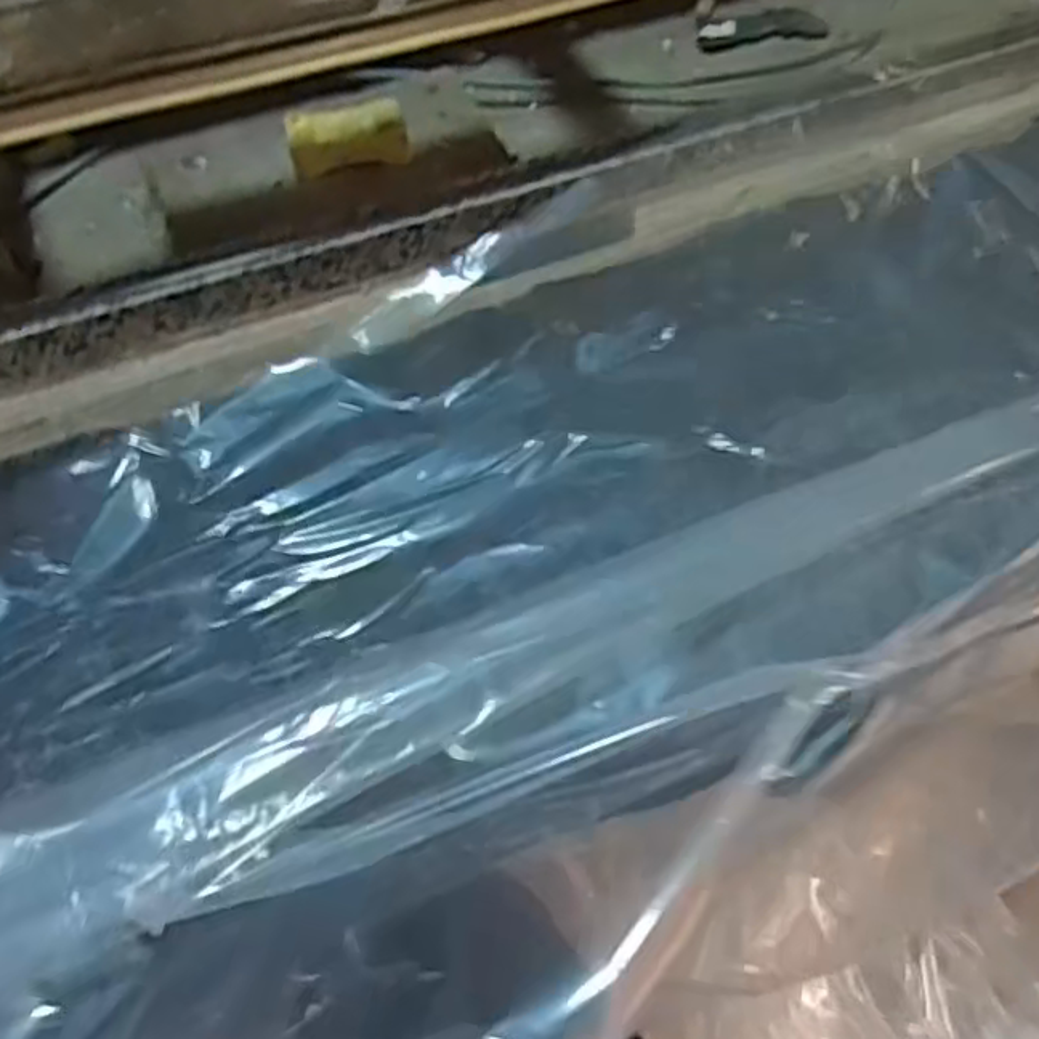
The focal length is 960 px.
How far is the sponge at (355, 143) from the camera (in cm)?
40.2
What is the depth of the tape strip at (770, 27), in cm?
49.3
